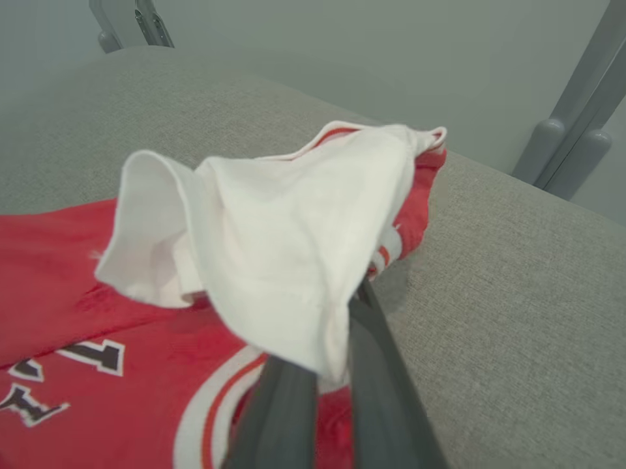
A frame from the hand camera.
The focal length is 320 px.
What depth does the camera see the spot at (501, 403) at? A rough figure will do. Around 15 centimeters
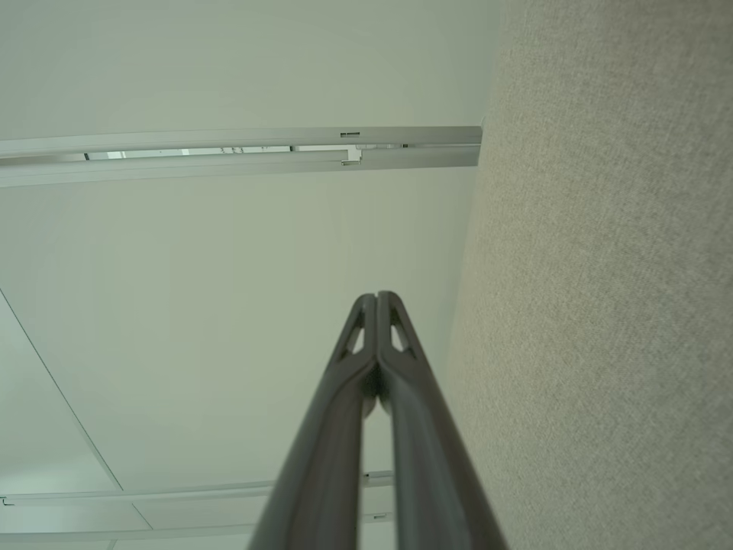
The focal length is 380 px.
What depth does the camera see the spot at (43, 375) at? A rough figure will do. Around 84 centimeters
